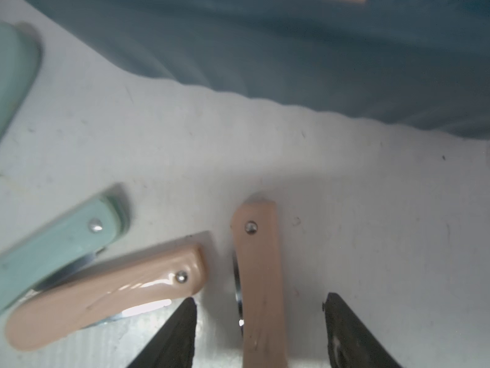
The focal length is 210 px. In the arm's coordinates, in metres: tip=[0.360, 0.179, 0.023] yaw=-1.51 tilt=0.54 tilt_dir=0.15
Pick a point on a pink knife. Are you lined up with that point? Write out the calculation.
Pink knife: at (257, 254)
Where the gripper would land: (251, 308)
Error right in the image ≈ 0.002 m
Error up in the image ≈ 0.022 m
Image right, in the arm's axes = (cos(yaw), sin(yaw)) = (cos(-1.51), sin(-1.51)) = (0.061, -0.998)
Image up, in the arm's axes = (-sin(yaw), cos(yaw)) = (0.998, 0.061)
Move = error right × image right + error up × image up = 0.002 × (0.061, -0.998) + 0.022 × (0.998, 0.061) = (0.022, -0.001) m
New position = tip + move = (0.360, 0.179) + (0.022, -0.001) = (0.382, 0.178) m
Length of the move = √(0.022² + (-0.001)²) = 0.022 m
Lined up (within 0.02 m)? 0.022 ≥ 0.02, so no
